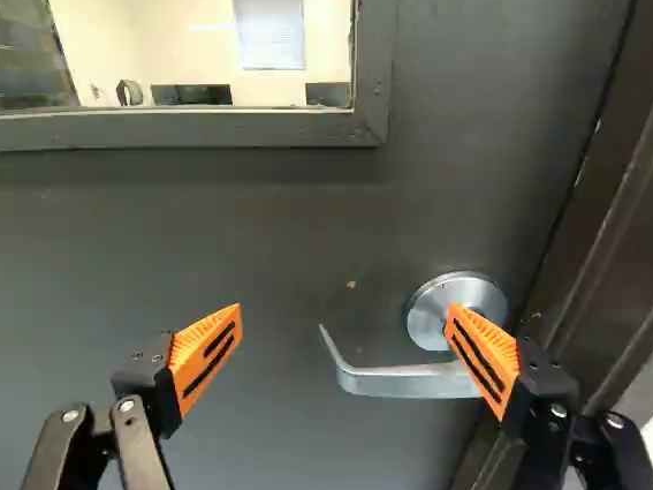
**What's the distance to the silver lever handle at x=401, y=383 from the camera position?
[A] 0.086 m
[B] 0.126 m
[C] 0.185 m
[D] 0.271 m**
C

**What depth would a depth sensor at the camera report for the dark door at x=268, y=224?
[A] 1.004 m
[B] 0.456 m
[C] 0.208 m**
C

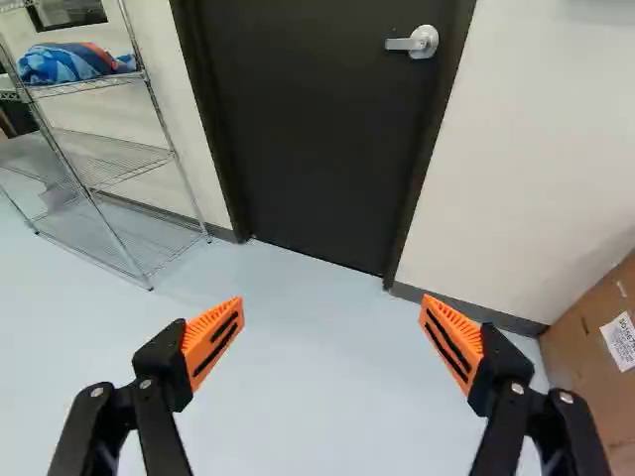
**What's the distance to the black door at x=307, y=140 from the camera position?
[A] 0.975 m
[B] 0.120 m
[C] 0.242 m
[D] 0.486 m**
A

**What depth would a depth sensor at the camera report for the spot at pixel x=331, y=221?
[A] 0.617 m
[B] 1.176 m**
B

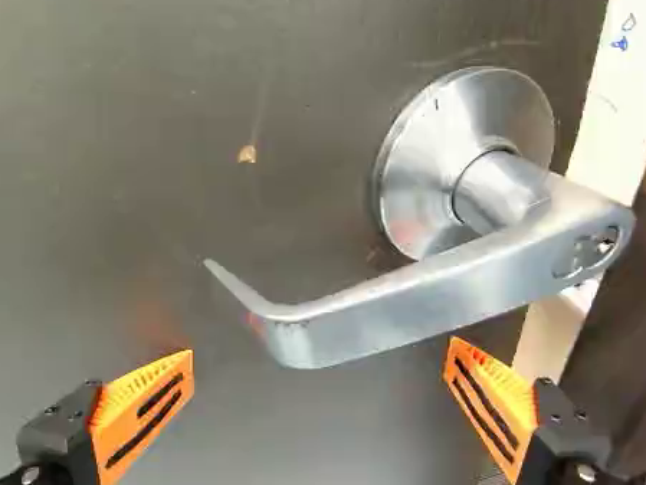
**What's the distance to the spot at pixel x=135, y=382 from the camera position?
[A] 0.074 m
[B] 0.133 m**
B

**What depth would a depth sensor at the camera report for the spot at pixel x=75, y=481?
[A] 0.046 m
[B] 0.096 m**
B

